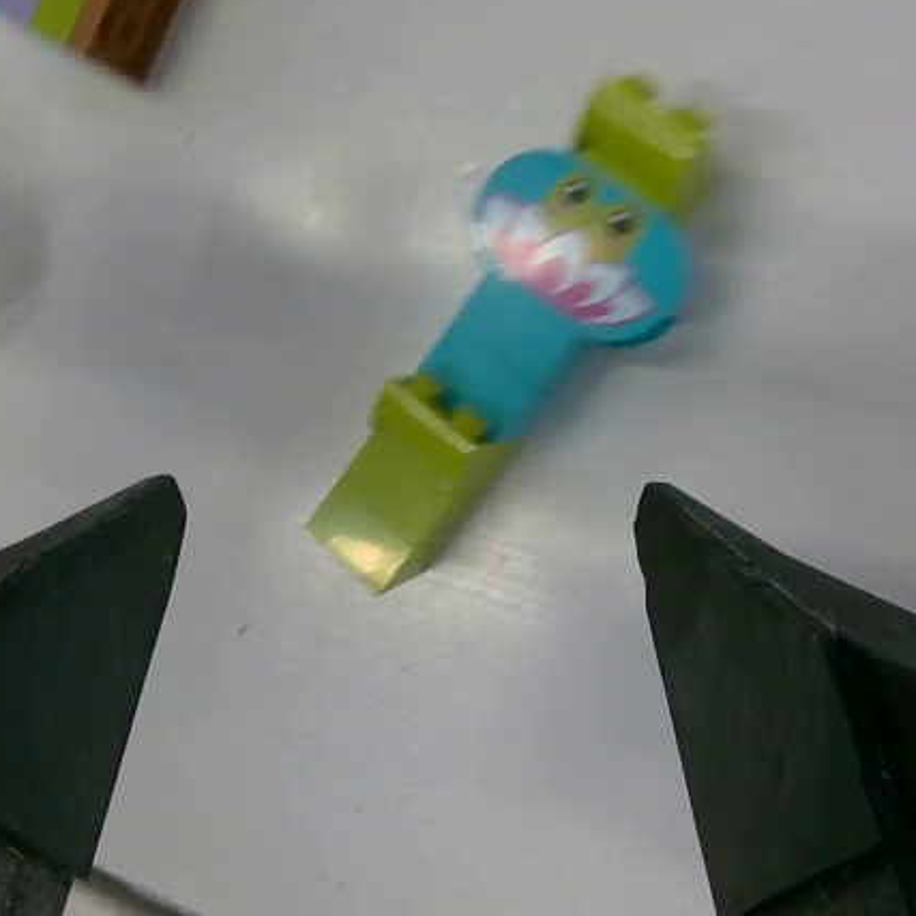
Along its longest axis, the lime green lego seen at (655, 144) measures 37 millimetres.
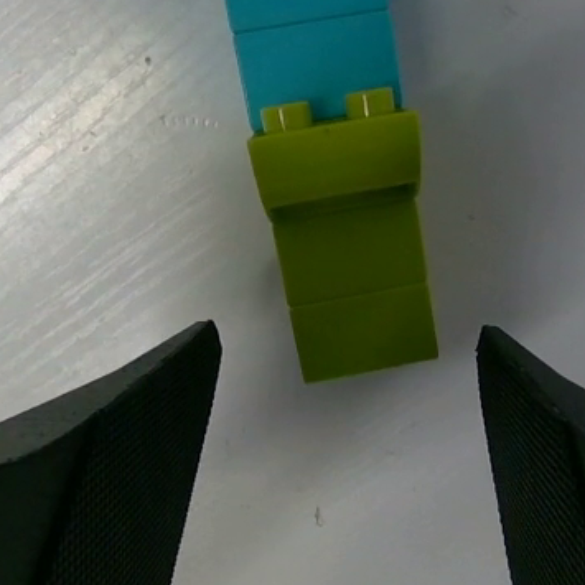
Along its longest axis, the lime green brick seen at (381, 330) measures 31 millimetres.
